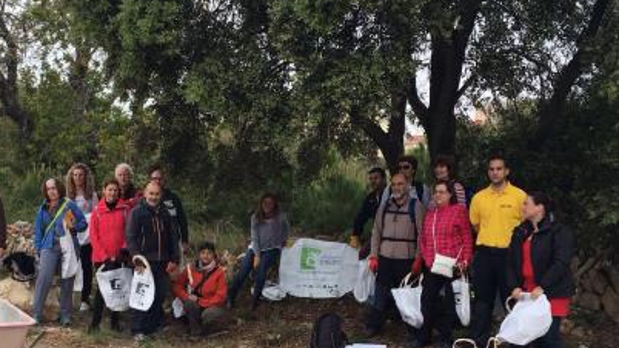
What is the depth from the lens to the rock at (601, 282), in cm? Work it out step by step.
Opposite edges: (601, 269), (601, 295)
Physical size parallel to the image plane ≈ 29.9 cm
Apparent size = 295 − 269 = 26 px
Focal length ≈ 840 px
Distance from the camera = focal length × physical size / apparent size = 840 × 29.9 / 26 = 966.0 cm
